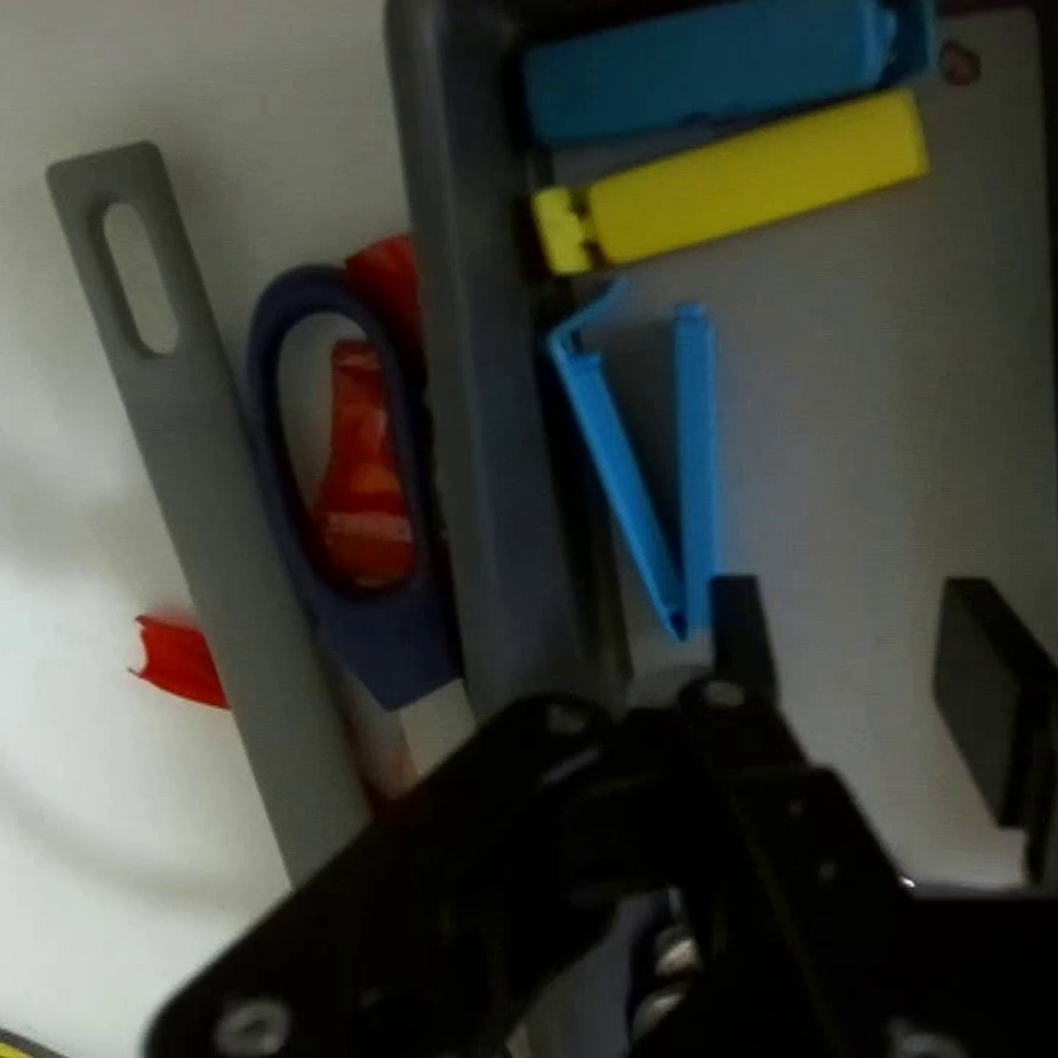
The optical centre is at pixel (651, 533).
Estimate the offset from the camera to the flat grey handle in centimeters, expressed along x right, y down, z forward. [-7.7, -0.4, 19.1]
